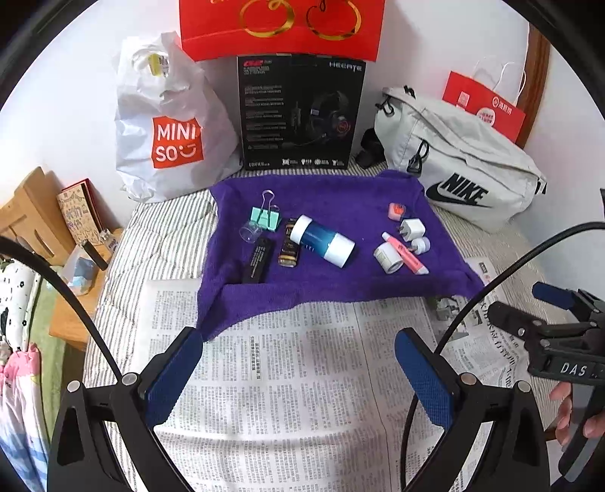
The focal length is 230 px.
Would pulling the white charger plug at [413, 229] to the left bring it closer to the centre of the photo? yes
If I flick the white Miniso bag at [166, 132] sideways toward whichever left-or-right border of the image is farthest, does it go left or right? right
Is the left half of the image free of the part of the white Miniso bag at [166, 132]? no
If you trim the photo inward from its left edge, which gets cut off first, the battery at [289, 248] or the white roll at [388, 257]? the battery
